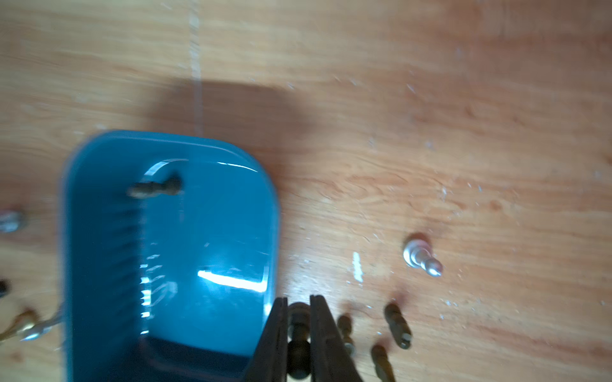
the surface at (513, 176) z distance from camera (centimetres) = 18.9
the surface at (355, 132) distance from viewpoint (centimetres) = 19.9
Euclidean distance the surface at (394, 33) to the surface at (527, 297) (centimetres) = 25.5
the surface at (498, 138) to the surface at (355, 132) straight line (centimetres) = 12.3
depth at the surface at (394, 33) (centimetres) = 18.8
the surface at (348, 169) depth from viewpoint (centimetres) = 20.3
